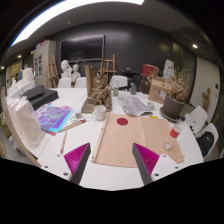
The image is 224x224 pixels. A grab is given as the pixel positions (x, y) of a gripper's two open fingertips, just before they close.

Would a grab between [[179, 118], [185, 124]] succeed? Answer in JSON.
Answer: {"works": true}

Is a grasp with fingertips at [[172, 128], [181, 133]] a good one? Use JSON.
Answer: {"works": false, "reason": "misses"}

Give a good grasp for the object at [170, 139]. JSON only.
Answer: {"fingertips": [[177, 119], [183, 125]]}

